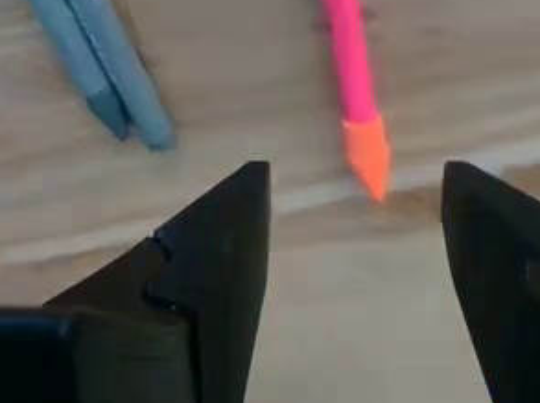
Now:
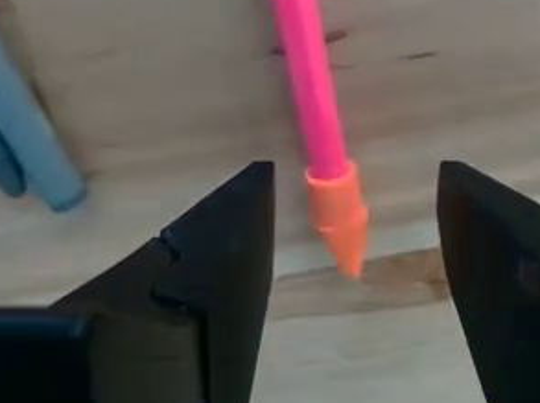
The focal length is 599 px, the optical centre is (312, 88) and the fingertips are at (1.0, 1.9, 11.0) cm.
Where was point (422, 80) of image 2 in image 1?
[433, 48]
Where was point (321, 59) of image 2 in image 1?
[360, 33]
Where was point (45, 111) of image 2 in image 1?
[148, 74]
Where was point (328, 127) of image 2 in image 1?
[361, 84]
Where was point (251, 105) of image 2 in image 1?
[304, 69]
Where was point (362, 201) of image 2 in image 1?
[385, 144]
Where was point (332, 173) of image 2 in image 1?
[364, 118]
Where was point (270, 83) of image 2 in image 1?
[318, 52]
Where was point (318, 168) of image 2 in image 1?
[352, 115]
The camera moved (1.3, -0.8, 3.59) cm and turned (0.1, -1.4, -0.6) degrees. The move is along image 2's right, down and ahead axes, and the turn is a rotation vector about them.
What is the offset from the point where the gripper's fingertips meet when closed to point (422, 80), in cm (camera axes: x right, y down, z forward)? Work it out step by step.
Match in image 1: (433, 48)
Lens distortion: small
Corrected for the turn = (433, 48) rotated by (-0.1, 1.4, 0.6) degrees = (449, 50)
Disparity in y = 50 - 80 = -30 px
Pixels from centre = 50 - 88 = -38 px
Depth = (focal length * move down - pixels from centre * move ahead) / disparity = (599 * (-0.8) - (-38) * 3.59) / (-30) = (-479.2 - (-136.42)) / (-30) = -342.78 / (-30) = 11.4 cm
Right of the camera = (x - centre x) * depth / focal length = (422 - 312) * 11.4 / 599 = 2.1 cm
Down from the camera = (y - centre y) * depth / focal length = (80 - 88) * 11.4 / 599 = -0.2 cm
Offset = (right, down, depth) - fingertips = (2.1, -0.2, 11.4) - (1.0, 1.9, 11.0) = (1.1, -2.1, 0.4) cm
Would closing now pinch that exact spot? maybe
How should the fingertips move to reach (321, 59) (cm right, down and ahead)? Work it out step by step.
Match in image 1: (360, 33)
Lens distortion: small
Corrected for the turn = (360, 33) rotated by (-0.1, 1.4, 0.6) degrees = (375, 35)
Disparity in x = 375 - 321 = 54 px
Pixels from centre = 375 - 312 = 63 px
Depth = (focal length * move right - pixels from centre * move ahead) / disparity = (599 * 1.3 - 63 * 3.59) / 54 = (778.7 - 226.17) / 54 = 552.53 / 54 = 10.2 cm
Right of the camera = (x - centre x) * depth / focal length = (321 - 312) * 10.2 / 599 = 0.2 cm
Down from the camera = (y - centre y) * depth / focal length = (59 - 88) * 10.2 / 599 = -0.5 cm
Offset = (right, down, depth) - fingertips = (0.2, -0.5, 10.2) - (1.0, 1.9, 11.0) = (-0.8, -2.4, -0.8) cm
Would closing now pinch that exact spot? no
